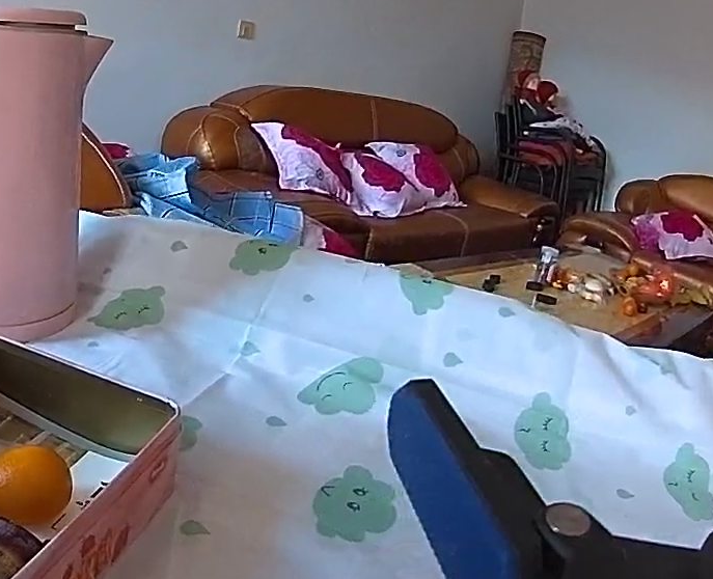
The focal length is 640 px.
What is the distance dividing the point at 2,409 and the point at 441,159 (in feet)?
11.306

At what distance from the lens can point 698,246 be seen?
3025 mm

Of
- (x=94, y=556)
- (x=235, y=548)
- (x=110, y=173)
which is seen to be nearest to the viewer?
(x=94, y=556)

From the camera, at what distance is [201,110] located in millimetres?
2666

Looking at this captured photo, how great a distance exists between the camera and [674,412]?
16.73 inches

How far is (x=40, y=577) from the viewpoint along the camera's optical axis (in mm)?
181

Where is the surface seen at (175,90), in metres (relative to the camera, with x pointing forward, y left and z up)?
(2.687, 0.794, 0.896)

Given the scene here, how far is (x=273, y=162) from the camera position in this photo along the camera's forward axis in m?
2.554

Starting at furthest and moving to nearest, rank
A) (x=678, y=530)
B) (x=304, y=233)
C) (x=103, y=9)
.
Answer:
(x=103, y=9) > (x=304, y=233) > (x=678, y=530)

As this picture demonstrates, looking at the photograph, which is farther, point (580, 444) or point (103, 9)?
point (103, 9)

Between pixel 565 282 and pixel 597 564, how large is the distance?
204.0 cm

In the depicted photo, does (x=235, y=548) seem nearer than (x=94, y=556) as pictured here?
No

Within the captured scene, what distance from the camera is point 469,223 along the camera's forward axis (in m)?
3.033

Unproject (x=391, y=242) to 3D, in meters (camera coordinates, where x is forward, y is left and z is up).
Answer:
(2.552, -0.143, 0.185)

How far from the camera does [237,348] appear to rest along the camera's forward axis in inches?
17.89

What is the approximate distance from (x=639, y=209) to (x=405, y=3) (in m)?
1.883

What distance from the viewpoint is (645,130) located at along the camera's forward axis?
3954 millimetres

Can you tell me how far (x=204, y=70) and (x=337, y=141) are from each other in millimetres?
728

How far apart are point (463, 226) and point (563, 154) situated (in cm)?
129.7

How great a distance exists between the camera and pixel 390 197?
2.788 m

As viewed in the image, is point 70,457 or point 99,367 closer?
point 70,457

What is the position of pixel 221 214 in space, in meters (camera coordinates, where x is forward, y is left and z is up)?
(1.593, 0.343, 0.192)

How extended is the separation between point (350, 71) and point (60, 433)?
334.5 centimetres
